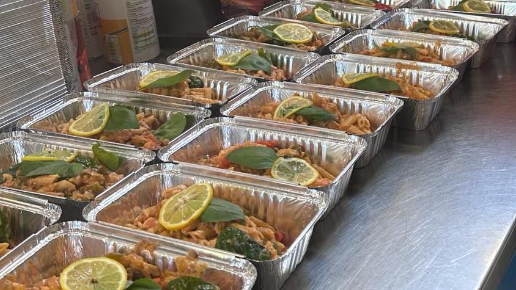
1. Quick question, how long is the green leaf garnish @ (51, 168)?
[A] 5.8 cm [B] 11.9 cm
A
2. Sanity check: how long is the lemon slice @ (51, 155) really?
[A] 8.8 cm [B] 3.2 cm [C] 1.9 cm [D] 5.3 cm
D
